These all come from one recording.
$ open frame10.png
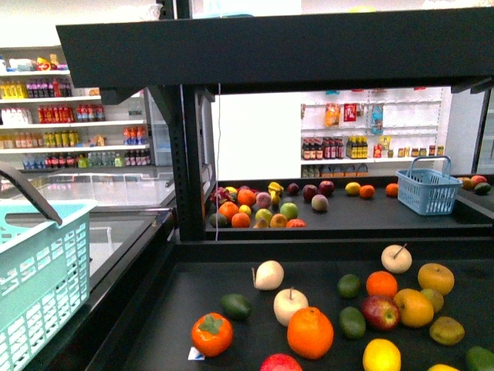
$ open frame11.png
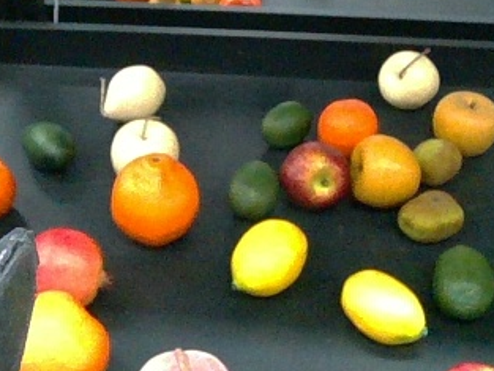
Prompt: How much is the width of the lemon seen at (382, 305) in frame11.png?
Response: 0.083 m.

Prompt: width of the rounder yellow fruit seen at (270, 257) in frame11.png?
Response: 0.073 m.

